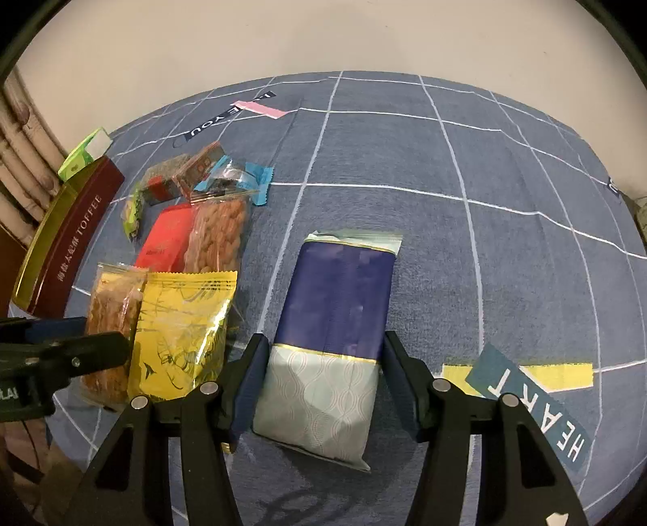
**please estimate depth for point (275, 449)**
Point (275, 449) sits about 106 mm away.

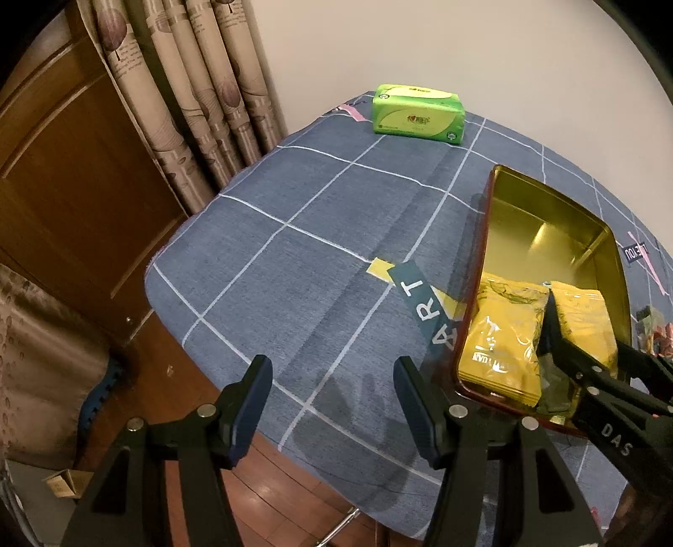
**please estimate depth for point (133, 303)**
Point (133, 303) sits about 771 mm away.

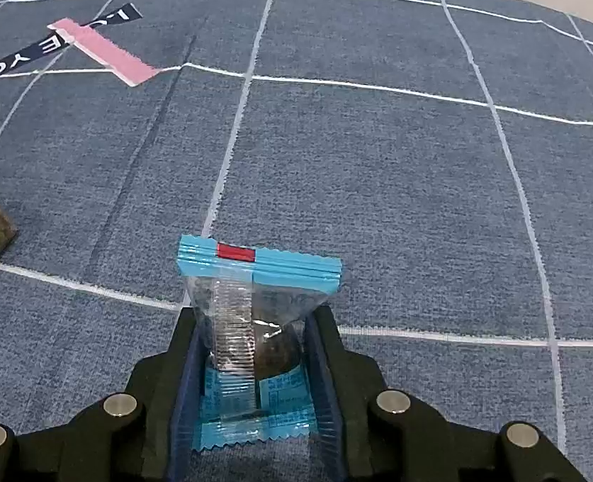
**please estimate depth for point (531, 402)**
Point (531, 402) sits about 119 mm away.

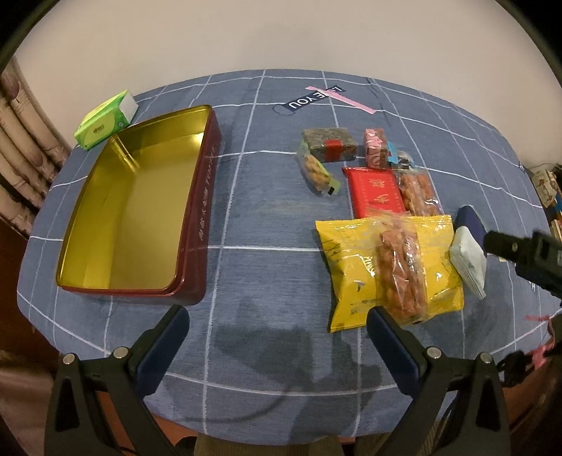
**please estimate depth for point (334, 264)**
Point (334, 264) sits about 174 mm away.

